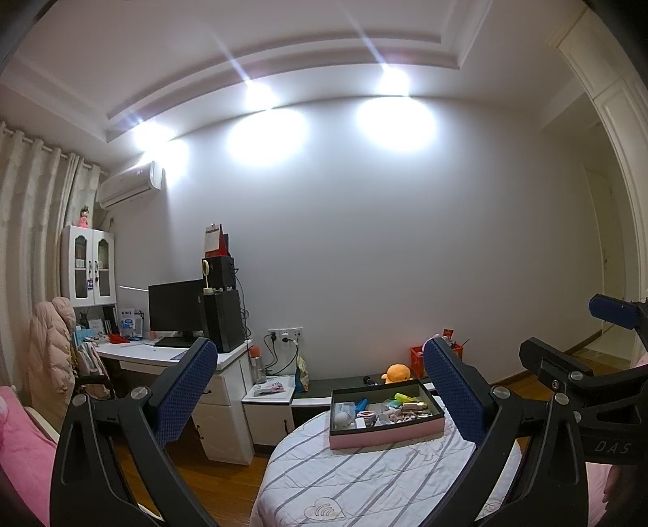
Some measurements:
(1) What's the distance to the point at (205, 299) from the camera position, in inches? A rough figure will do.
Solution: roughly 54 in
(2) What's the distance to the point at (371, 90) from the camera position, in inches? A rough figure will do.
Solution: roughly 65 in
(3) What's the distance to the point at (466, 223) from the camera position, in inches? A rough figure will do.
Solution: roughly 63 in
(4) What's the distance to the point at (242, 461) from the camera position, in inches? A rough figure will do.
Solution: roughly 44 in
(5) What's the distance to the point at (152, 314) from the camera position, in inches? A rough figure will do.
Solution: roughly 62 in
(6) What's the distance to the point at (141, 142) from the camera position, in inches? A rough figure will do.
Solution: roughly 69 in
